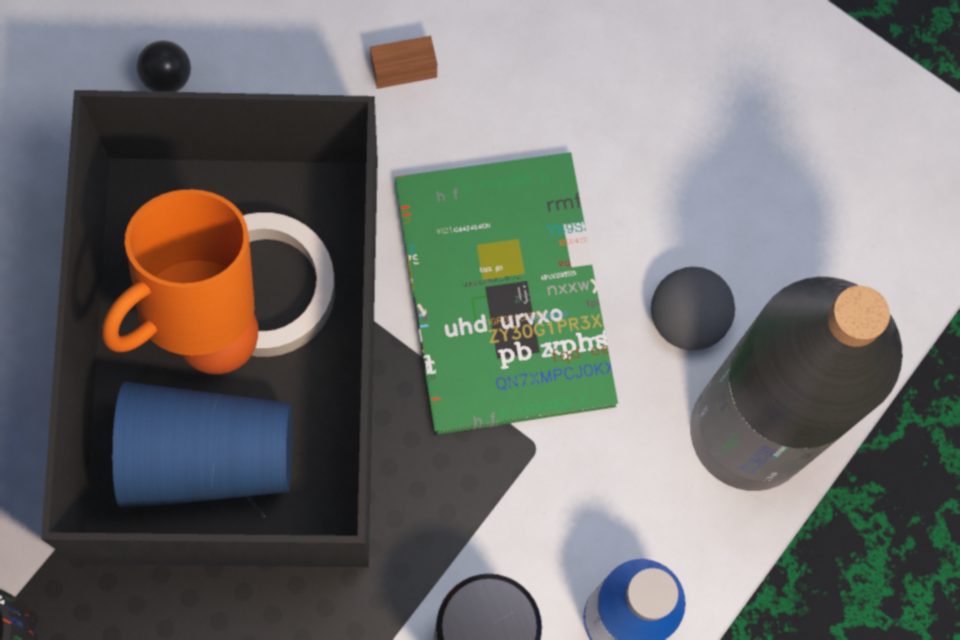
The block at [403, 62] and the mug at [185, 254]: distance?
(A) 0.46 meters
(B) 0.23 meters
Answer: (B)
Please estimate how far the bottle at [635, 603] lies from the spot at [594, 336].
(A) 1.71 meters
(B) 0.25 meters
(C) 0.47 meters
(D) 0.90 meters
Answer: (B)
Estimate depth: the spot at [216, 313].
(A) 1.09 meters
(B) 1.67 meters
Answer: (A)
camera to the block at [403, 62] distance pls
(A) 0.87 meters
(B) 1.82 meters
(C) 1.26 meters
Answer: (C)
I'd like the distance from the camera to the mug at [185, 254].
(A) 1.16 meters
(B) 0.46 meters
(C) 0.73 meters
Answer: (A)
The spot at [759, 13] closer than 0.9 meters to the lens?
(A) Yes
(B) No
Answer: (B)
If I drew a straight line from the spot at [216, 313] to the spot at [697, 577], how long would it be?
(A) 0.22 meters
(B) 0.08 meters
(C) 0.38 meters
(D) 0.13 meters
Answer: (C)
